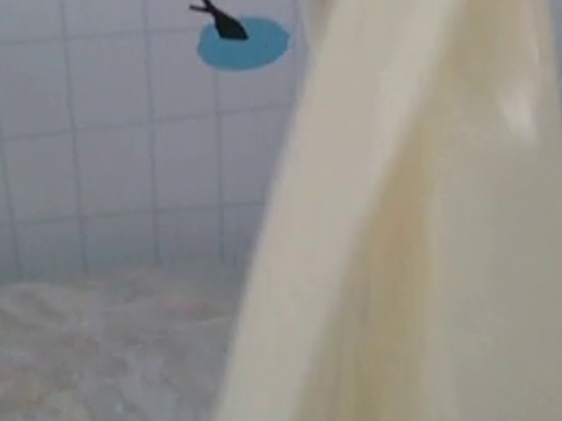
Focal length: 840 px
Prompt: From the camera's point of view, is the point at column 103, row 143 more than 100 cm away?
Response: No.

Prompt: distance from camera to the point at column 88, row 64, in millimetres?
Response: 718 mm.

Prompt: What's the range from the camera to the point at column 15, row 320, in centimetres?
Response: 69.5 cm.

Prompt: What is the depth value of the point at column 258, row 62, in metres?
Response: 0.762 m.

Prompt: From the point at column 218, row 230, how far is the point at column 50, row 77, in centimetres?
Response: 23.0 cm.

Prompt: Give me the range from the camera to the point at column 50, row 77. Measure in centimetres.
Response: 71.4 cm.

